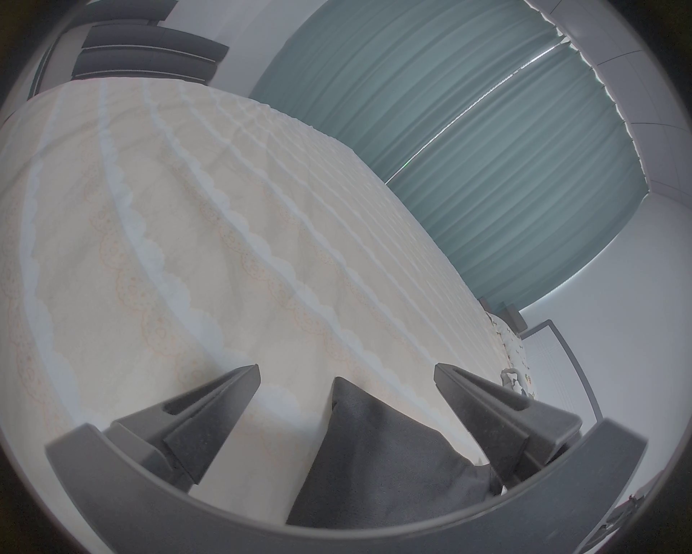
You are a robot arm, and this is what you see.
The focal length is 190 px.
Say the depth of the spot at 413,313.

27.4 cm

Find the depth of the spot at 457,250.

139.7 cm

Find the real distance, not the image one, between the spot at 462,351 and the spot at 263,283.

41.4 cm

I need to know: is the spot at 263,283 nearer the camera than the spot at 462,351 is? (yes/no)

yes

